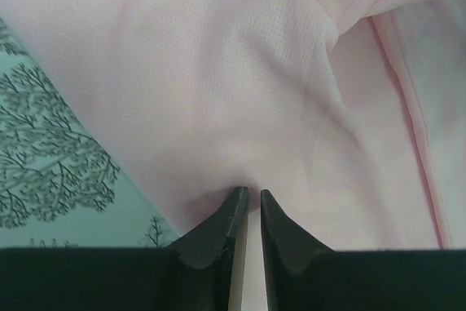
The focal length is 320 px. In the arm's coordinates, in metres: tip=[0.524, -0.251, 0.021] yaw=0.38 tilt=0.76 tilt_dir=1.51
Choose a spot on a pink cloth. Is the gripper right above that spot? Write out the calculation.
Pink cloth: at (220, 73)
Spot straight below the gripper: (249, 193)
Offset right in the image: about -0.014 m
Offset up in the image: about 0.054 m
Image right, in the arm's axes = (cos(yaw), sin(yaw)) = (cos(0.38), sin(0.38)) = (0.929, 0.371)
Image up, in the arm's axes = (-sin(yaw), cos(yaw)) = (-0.371, 0.929)
Move = offset right * image right + offset up * image up = -0.014 * (0.929, 0.371) + 0.054 * (-0.371, 0.929) = (-0.033, 0.045) m
Goal = tip + move = (0.524, -0.251) + (-0.033, 0.045) = (0.491, -0.206) m
Distance to move = sqrt((-0.033)^2 + 0.045^2) = 0.056 m
Lined up (within 0.02 m)? 0.056 >= 0.02, so no
